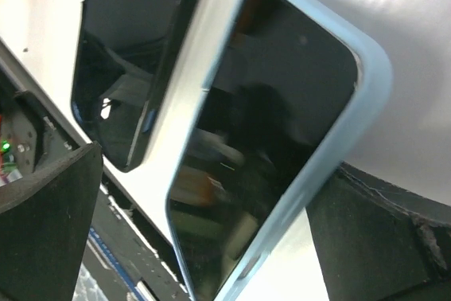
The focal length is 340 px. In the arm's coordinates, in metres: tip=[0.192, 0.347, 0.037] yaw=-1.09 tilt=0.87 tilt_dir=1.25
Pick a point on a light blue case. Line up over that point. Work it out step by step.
Light blue case: pixel (364, 106)
Spot straight below the gripper: (238, 130)
Error right in the picture ≈ 0.062 m
Error up in the picture ≈ 0.031 m
Picture right, in the arm's axes = (cos(yaw), sin(yaw)) = (cos(-1.09), sin(-1.09)) = (0.462, -0.887)
Picture up, in the arm's axes = (-sin(yaw), cos(yaw)) = (0.887, 0.462)
Move = error right × picture right + error up × picture up = 0.062 × (0.462, -0.887) + 0.031 × (0.887, 0.462) = (0.056, -0.041) m
Goal = tip + move = (0.192, 0.347) + (0.056, -0.041) = (0.248, 0.306) m
Distance to move = √(0.056² + (-0.041)²) = 0.069 m
Lined up to begin with (within 0.02 m)? 0.069 ≥ 0.02, so no
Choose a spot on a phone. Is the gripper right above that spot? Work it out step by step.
Phone: pixel (297, 89)
Spot straight below the gripper: (238, 130)
Error right in the picture ≈ 0.041 m
Error up in the picture ≈ 0.033 m
Picture right, in the arm's axes = (cos(yaw), sin(yaw)) = (cos(-1.09), sin(-1.09)) = (0.462, -0.887)
Picture up, in the arm's axes = (-sin(yaw), cos(yaw)) = (0.887, 0.462)
Move = error right × picture right + error up × picture up = 0.041 × (0.462, -0.887) + 0.033 × (0.887, 0.462) = (0.048, -0.021) m
Goal = tip + move = (0.192, 0.347) + (0.048, -0.021) = (0.240, 0.326) m
Distance to move = √(0.048² + (-0.021)²) = 0.052 m
Lined up (within 0.02 m)? 0.052 ≥ 0.02, so no
